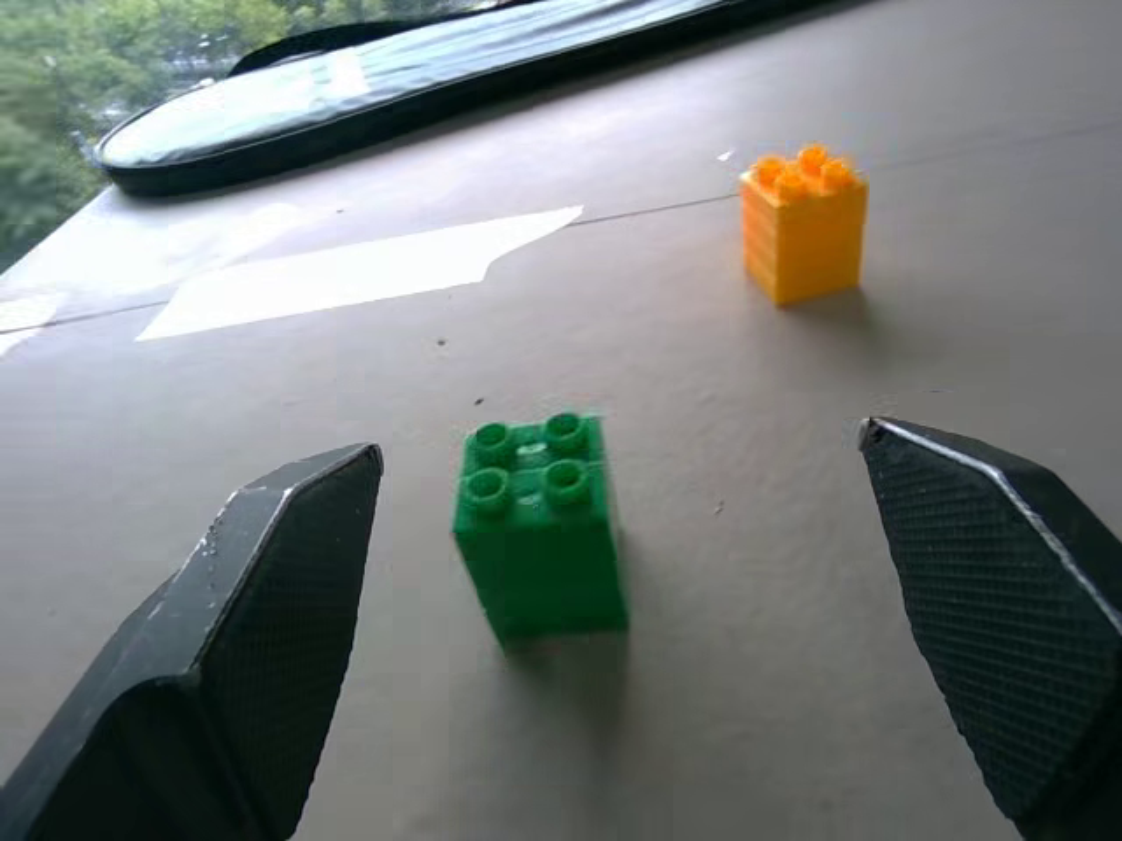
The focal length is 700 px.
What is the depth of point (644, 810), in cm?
11.7
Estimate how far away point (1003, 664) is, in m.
0.071
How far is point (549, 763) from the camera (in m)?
0.126
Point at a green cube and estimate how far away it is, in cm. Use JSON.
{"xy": [539, 522], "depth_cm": 12.8}
